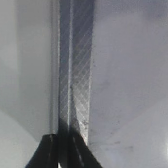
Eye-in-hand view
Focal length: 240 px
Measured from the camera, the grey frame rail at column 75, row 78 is 119 mm away.
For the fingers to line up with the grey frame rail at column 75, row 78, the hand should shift 6 mm right.
